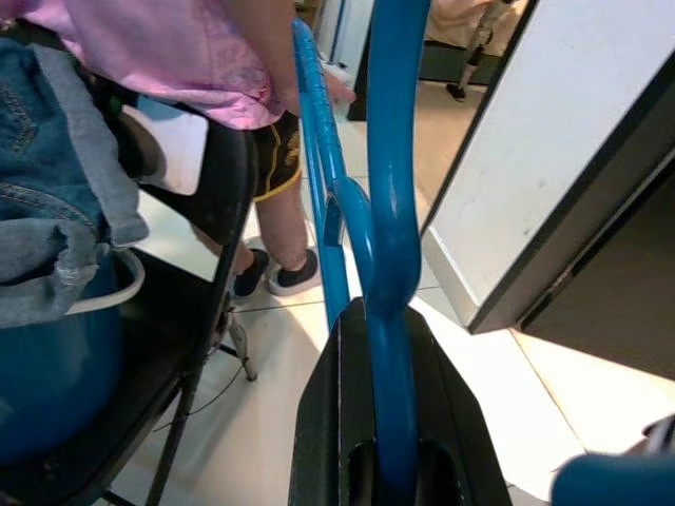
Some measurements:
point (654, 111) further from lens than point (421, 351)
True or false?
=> true
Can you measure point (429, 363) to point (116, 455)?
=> 0.605 meters
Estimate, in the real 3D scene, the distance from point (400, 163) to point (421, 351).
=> 0.036 meters
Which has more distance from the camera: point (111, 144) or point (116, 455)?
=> point (116, 455)
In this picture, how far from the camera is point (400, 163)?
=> 0.062 meters
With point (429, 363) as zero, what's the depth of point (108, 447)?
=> 0.460 meters
